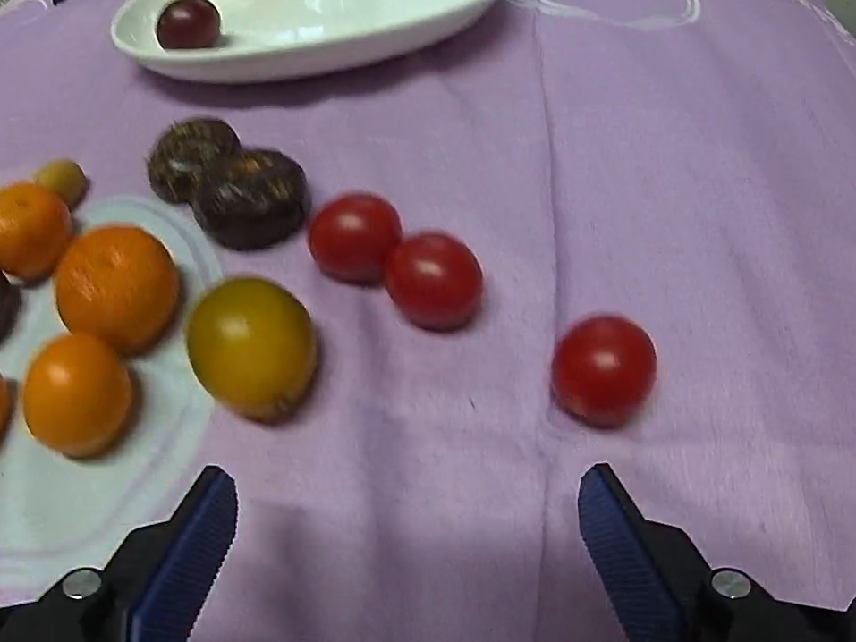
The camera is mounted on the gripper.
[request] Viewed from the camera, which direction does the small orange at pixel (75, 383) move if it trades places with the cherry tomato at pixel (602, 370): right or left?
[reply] right
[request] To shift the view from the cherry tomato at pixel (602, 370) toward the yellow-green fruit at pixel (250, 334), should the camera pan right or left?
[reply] left
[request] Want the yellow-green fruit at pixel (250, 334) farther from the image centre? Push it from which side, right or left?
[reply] right
